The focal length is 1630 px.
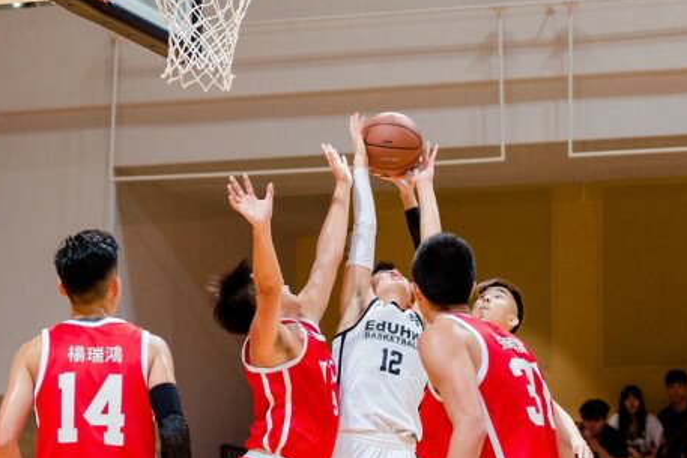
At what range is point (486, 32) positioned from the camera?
13647 mm

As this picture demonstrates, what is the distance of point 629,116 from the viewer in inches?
528

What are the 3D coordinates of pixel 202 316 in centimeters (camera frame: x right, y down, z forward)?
(-141, 87, 1623)

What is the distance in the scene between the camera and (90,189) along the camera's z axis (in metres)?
14.6

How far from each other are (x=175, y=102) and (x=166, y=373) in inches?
338

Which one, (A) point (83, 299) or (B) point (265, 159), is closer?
(A) point (83, 299)

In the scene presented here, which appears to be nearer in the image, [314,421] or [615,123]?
[314,421]

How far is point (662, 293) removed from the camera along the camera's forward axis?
58.8 ft

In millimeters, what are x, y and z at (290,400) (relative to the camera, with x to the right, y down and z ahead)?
(-227, 740, 7013)

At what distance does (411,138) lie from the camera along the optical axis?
8657mm

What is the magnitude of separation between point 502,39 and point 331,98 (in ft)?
5.11

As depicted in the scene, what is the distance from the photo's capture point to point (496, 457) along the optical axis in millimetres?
5671

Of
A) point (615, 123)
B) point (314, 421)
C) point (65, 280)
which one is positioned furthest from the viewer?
point (615, 123)

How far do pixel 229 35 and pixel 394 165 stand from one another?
180cm

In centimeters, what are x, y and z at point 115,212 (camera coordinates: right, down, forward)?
(-206, -15, 1456)

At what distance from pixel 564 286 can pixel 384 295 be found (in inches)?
415

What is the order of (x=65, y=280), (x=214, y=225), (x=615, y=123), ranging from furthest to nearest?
1. (x=214, y=225)
2. (x=615, y=123)
3. (x=65, y=280)

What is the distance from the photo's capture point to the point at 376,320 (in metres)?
7.74

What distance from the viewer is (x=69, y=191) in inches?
575

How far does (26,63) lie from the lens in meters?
14.8

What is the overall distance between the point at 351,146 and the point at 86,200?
2.59m

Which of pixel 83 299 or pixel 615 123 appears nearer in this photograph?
pixel 83 299

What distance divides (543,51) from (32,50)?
4672 millimetres
